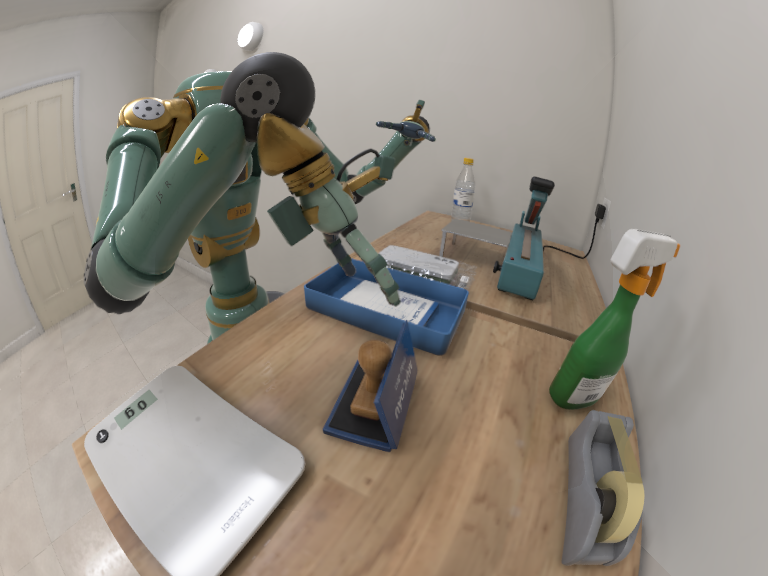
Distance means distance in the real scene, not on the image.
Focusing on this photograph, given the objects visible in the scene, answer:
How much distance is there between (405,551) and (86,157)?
118.97 inches

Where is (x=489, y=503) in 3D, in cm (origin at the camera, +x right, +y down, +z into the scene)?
(9.4, 19.2, 19.9)

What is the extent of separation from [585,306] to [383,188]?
2.813 feet

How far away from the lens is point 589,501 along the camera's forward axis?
5.96 inches

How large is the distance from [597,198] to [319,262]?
1.254m

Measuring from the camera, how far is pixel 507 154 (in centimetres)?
84.0

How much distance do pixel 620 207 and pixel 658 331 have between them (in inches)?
15.70

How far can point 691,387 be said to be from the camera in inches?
6.63

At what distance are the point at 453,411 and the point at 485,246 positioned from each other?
55.4 cm

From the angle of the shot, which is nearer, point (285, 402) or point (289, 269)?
point (285, 402)

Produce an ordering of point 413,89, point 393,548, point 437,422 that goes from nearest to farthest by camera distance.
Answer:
point 393,548 < point 437,422 < point 413,89

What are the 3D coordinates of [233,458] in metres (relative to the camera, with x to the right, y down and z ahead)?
(-0.134, 0.152, 0.205)

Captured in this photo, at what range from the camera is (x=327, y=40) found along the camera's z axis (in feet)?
2.980

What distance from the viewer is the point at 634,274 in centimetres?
21.0

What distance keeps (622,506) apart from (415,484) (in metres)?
0.182

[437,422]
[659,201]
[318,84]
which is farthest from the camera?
[318,84]

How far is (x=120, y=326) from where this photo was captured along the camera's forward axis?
1539 millimetres

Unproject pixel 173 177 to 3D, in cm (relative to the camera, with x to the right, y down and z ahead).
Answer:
(-14.4, -7.6, 15.3)

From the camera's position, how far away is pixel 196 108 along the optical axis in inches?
13.42

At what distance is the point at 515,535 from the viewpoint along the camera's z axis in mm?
168

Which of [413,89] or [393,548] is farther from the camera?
[413,89]

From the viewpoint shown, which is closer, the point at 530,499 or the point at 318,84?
the point at 530,499

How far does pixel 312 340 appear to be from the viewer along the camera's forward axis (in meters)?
0.386
